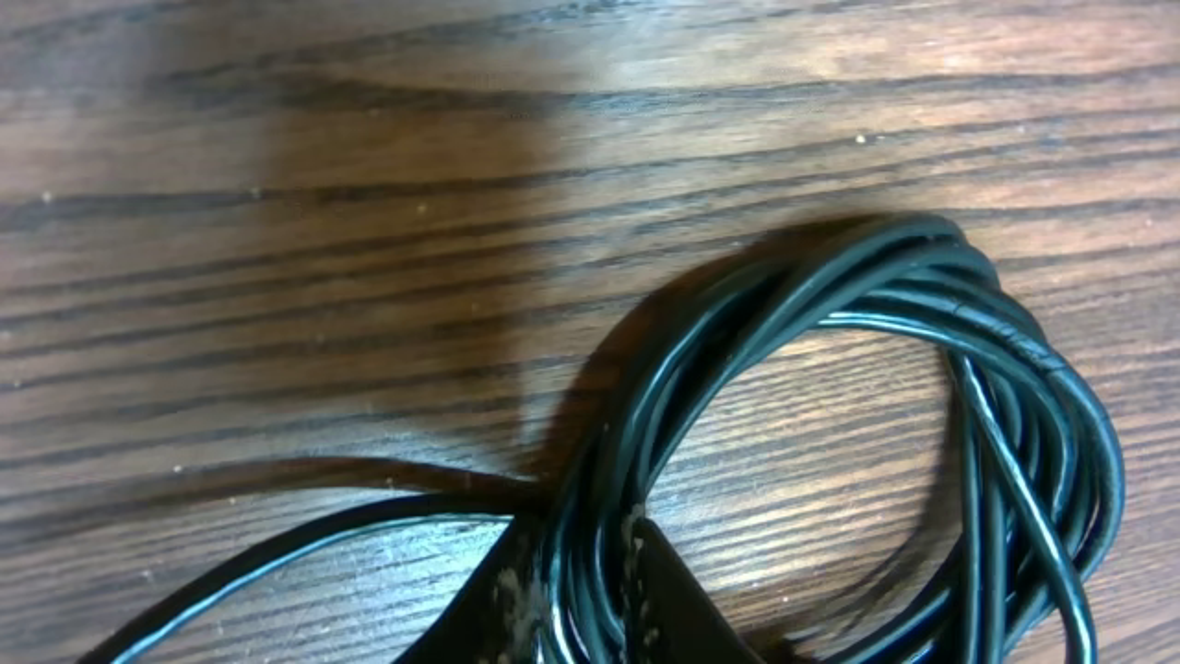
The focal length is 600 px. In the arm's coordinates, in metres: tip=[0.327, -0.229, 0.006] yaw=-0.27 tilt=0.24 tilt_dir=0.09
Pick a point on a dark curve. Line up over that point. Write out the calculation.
Dark curve: pixel (579, 596)
Where the gripper would land: (580, 528)
Gap right in the image ~ 0.000 m
Gap up in the image ~ -0.015 m
Image right, in the arm's axes = (cos(yaw), sin(yaw)) = (cos(-0.27), sin(-0.27)) = (0.964, -0.267)
Image up, in the arm's axes = (-sin(yaw), cos(yaw)) = (0.267, 0.964)
Move = gap right * image right + gap up * image up = 0.000 * (0.964, -0.267) + (-0.015) * (0.267, 0.964) = (-0.004, -0.014) m
Target = tip + move = (0.327, -0.229) + (-0.004, -0.014) = (0.323, -0.243) m
Length of the move = sqrt((-0.004)**2 + (-0.014)**2) = 0.015 m
Lined up already (within 0.02 m)? 0.015 < 0.02, so yes
